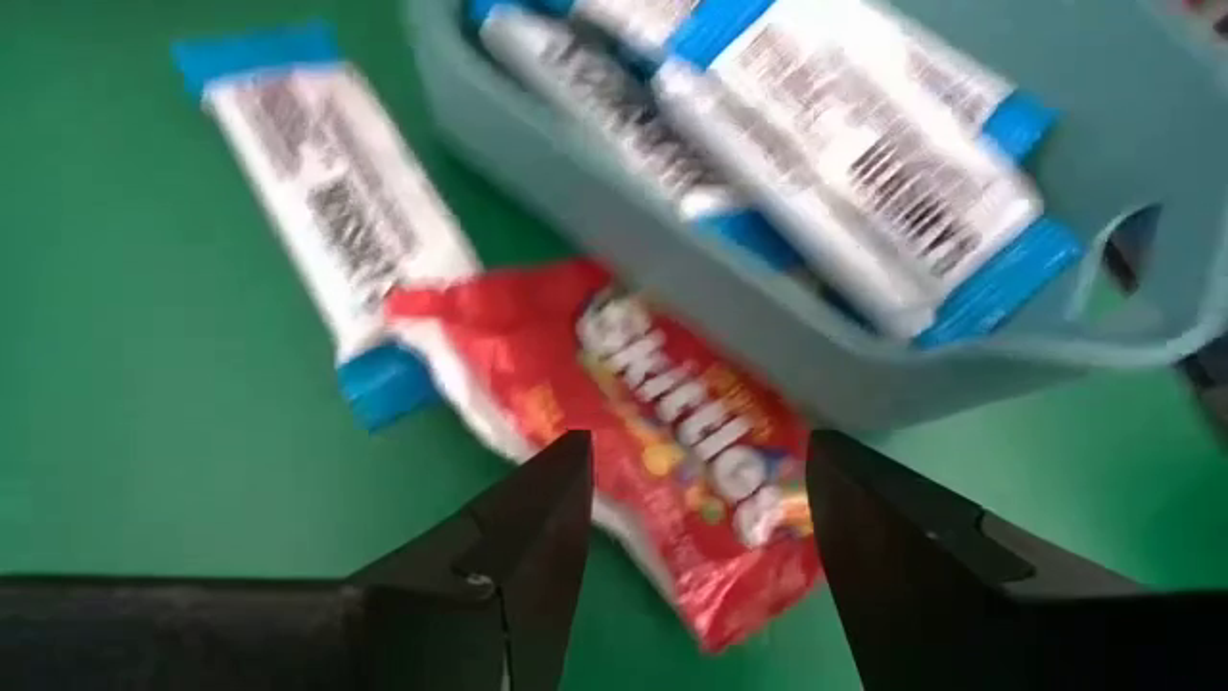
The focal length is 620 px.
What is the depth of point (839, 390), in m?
0.11
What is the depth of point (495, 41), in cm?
13.6
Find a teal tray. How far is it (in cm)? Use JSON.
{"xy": [1115, 58], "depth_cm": 11.2}
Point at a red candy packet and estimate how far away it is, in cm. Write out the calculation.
Pixel: (557, 354)
Edge pixels: (482, 277), (810, 586)
Span in the image = √((810 - 482)² + (586 - 277)²) = 451 px
Actual span ≈ 8.3 cm
Distance from the camera = focal length × actual span / span in the image = 620 × 8.3 / 451 = 11.4 cm
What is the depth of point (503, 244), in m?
0.14
